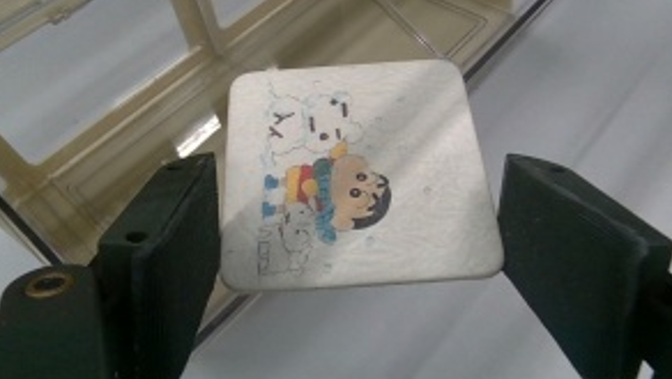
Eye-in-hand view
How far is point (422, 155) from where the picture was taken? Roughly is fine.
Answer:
10 cm
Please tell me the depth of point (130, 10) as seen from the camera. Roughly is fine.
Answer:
34 cm
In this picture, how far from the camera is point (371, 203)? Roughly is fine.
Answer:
10 cm
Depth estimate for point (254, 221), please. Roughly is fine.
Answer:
9 cm
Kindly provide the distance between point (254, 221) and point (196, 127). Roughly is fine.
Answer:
19 cm
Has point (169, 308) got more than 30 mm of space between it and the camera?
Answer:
yep
